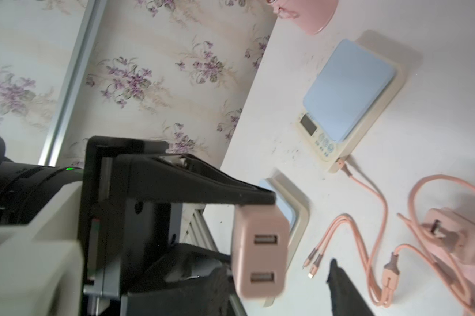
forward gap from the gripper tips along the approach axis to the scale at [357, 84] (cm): 29.1
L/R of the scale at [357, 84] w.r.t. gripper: right
